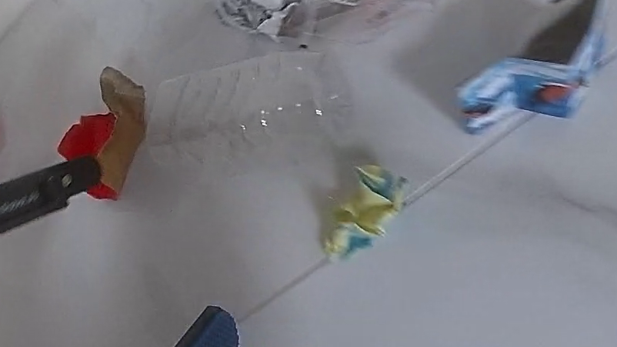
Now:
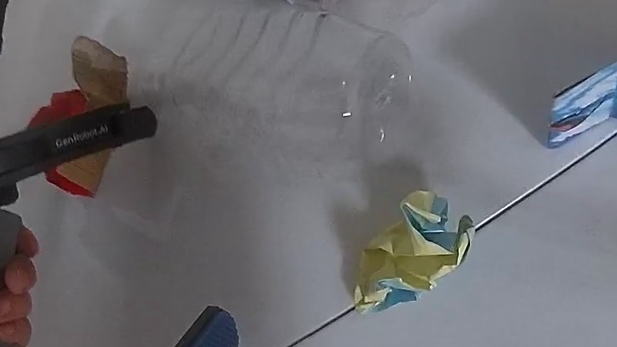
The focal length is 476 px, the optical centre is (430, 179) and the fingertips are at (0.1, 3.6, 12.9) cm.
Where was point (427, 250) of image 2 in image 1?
[373, 200]
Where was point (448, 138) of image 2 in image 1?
[393, 129]
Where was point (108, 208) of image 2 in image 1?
[128, 207]
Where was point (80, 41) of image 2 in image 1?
[106, 71]
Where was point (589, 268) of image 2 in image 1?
[503, 217]
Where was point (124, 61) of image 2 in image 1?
[142, 89]
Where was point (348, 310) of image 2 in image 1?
[321, 261]
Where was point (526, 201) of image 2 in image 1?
[456, 173]
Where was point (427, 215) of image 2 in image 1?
[375, 178]
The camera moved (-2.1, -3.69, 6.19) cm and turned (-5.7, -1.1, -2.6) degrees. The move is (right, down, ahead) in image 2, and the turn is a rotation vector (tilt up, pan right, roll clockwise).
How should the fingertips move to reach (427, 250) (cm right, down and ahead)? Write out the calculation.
In image 1: (373, 200)
Lens distortion: small
Corrected for the turn = (373, 200) rotated by (5.7, 1.1, 2.6) degrees = (382, 150)
Parallax in y = 150 - 250 = -100 px
Pixels from centre = 150 - 179 = -29 px
Depth = (focal length * move down - pixels from centre * move ahead) / parallax = (476 * (-3.69) - (-29) * 6.19) / (-100) = (-1756.44 - (-179.51)) / (-100) = -1576.93 / (-100) = 15.8 cm
Right of the camera = (x - centre x) * depth / focal length = (427 - 430) * 15.8 / 476 = -0.1 cm
Down from the camera = (y - centre y) * depth / focal length = (250 - 179) * 15.8 / 476 = 2.4 cm
From the fingertips = (right, down, depth) - fingertips = (-0.1, 2.4, 15.8) - (0.1, 3.6, 12.9) = (-0.2, -1.2, 2.9) cm
Is that point where the fingertips would close? no
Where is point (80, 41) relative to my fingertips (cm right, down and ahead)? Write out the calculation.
In image 1: (106, 71)
Lens distortion: too large to triangulate
Depth by eye ≈ 22.4 cm
Right of the camera ≈ -21.5 cm
Down from the camera ≈ -8.5 cm
From the fingertips = (right, down, depth) - fingertips = (-21.5, -8.5, 22.4) - (0.1, 3.6, 12.9) = (-21.6, -12.1, 9.5) cm
Is that point where the fingertips would close? no
